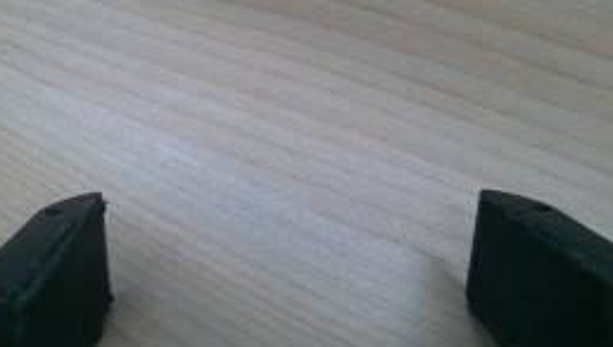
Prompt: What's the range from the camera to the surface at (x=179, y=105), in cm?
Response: It's 12.6 centimeters away.

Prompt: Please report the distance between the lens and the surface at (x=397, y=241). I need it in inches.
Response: It's 4.5 inches away.

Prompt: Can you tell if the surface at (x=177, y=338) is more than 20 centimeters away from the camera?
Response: No

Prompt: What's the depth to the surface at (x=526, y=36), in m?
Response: About 0.150 meters from the camera.

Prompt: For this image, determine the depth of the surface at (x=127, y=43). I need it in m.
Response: About 0.135 meters.

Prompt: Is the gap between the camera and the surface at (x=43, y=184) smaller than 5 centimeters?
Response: No

